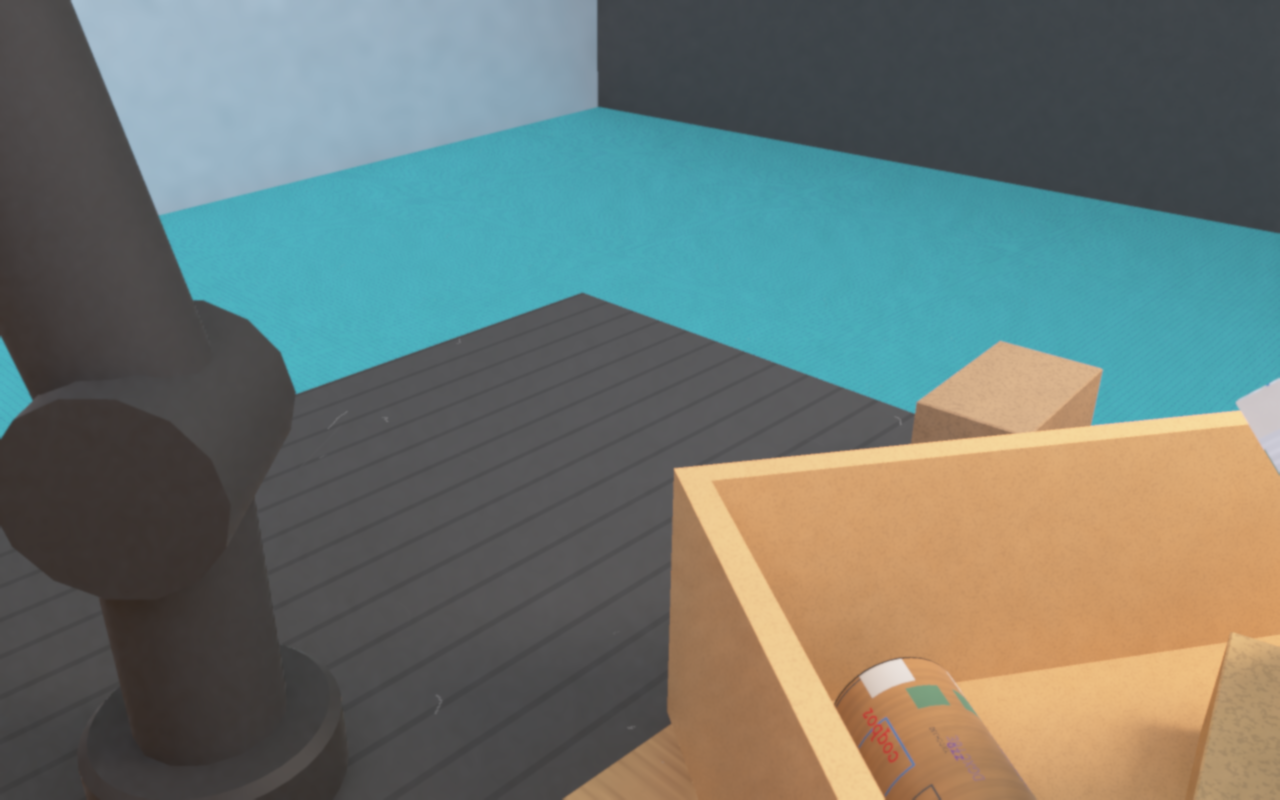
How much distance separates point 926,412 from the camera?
54.3 centimetres

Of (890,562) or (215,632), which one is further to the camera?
(890,562)

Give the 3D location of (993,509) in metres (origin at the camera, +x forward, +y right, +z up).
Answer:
(0.462, 0.144, -0.045)

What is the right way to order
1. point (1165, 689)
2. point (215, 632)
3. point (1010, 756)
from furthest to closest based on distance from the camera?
1. point (1165, 689)
2. point (1010, 756)
3. point (215, 632)

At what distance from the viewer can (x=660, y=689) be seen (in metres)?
0.500

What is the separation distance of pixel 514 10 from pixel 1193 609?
3912 millimetres

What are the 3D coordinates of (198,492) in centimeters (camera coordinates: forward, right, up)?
(34.4, -13.4, -2.8)

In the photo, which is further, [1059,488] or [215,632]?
[1059,488]

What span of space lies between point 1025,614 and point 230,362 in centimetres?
34.1

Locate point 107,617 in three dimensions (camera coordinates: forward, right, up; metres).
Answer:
(0.390, -0.183, -0.075)

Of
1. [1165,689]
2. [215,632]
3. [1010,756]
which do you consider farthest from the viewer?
[1165,689]

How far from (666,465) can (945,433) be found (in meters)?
0.190

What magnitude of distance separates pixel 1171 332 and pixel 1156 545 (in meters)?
2.261

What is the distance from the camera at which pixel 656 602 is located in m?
0.556

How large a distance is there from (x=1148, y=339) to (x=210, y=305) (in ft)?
8.028

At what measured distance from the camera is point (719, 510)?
407 millimetres

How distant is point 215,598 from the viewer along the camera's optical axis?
0.384m

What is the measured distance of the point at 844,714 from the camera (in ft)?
1.406

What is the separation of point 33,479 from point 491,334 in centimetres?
52.2

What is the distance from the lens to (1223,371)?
2.343 meters

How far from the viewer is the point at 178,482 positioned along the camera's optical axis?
1.123 ft

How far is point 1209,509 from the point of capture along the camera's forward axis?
1.602 ft
